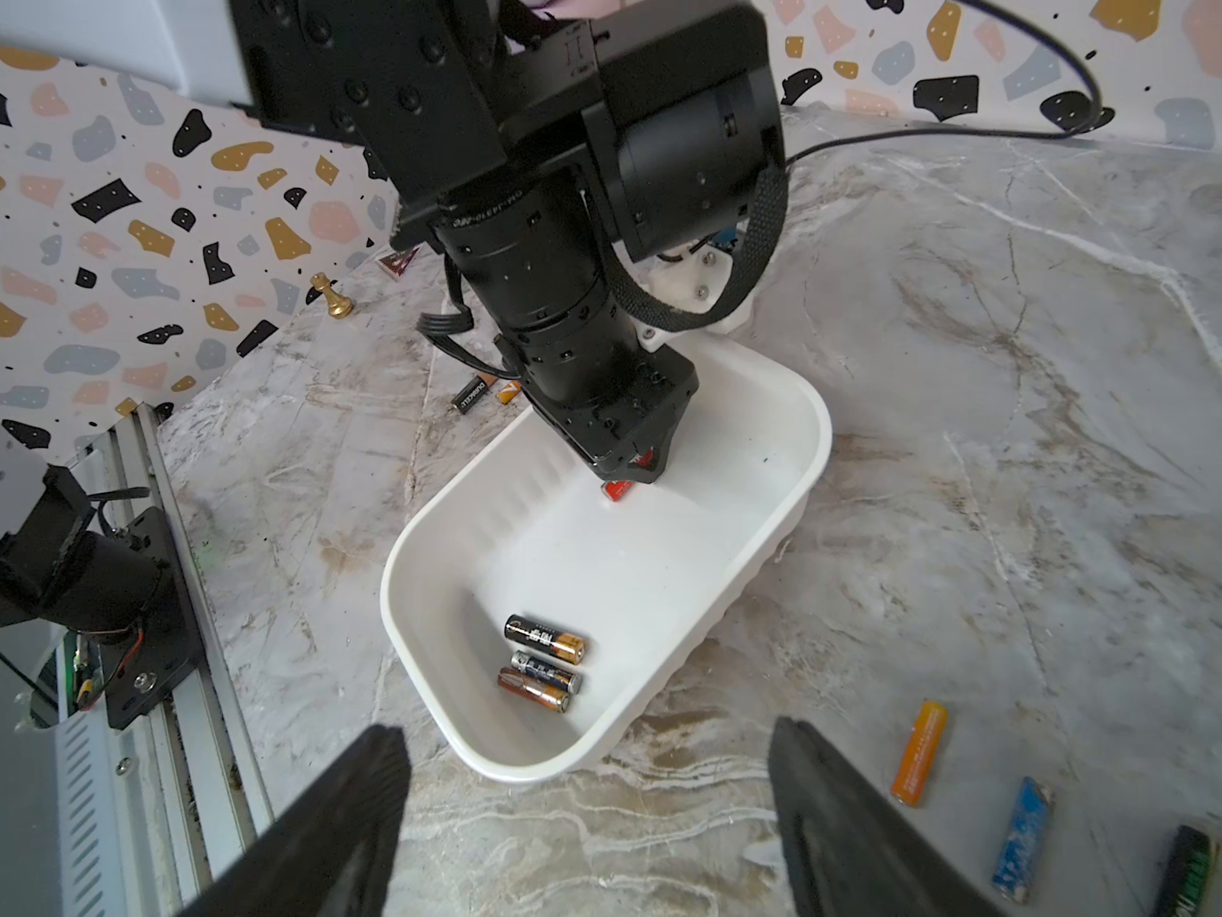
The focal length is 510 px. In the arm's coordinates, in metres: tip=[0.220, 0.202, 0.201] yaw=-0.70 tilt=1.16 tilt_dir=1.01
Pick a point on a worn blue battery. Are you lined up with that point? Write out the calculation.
Worn blue battery: pixel (1036, 797)
Going straight down, the gripper lands at: (715, 841)
Error right in the picture ≈ 0.129 m
Error up in the picture ≈ 0.011 m
Picture right, in the arm's axes = (cos(yaw), sin(yaw)) = (cos(-0.70), sin(-0.70)) = (0.765, -0.644)
Picture up, in the arm's axes = (-sin(yaw), cos(yaw)) = (0.644, 0.765)
Move = error right × picture right + error up × picture up = 0.129 × (0.765, -0.644) + 0.011 × (0.644, 0.765) = (0.106, -0.075) m
Target = tip + move = (0.220, 0.202) + (0.106, -0.075) = (0.326, 0.127) m
Distance to move = √(0.106² + (-0.075)²) = 0.130 m
Lined up (within 0.02 m)? 0.130 ≥ 0.02, so no
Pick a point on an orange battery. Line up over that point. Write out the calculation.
Orange battery: pixel (929, 727)
Going straight down, the gripper lands at: (715, 841)
Error right in the picture ≈ 0.100 m
Error up in the picture ≈ 0.036 m
Picture right, in the arm's axes = (cos(yaw), sin(yaw)) = (cos(-0.70), sin(-0.70)) = (0.765, -0.644)
Picture up, in the arm's axes = (-sin(yaw), cos(yaw)) = (0.644, 0.765)
Move = error right × picture right + error up × picture up = 0.100 × (0.765, -0.644) + 0.036 × (0.644, 0.765) = (0.100, -0.037) m
Target = tip + move = (0.220, 0.202) + (0.100, -0.037) = (0.320, 0.165) m
Distance to move = √(0.100² + (-0.037)²) = 0.107 m
Lined up before the move (within 0.02 m)? 0.107 ≥ 0.02, so no
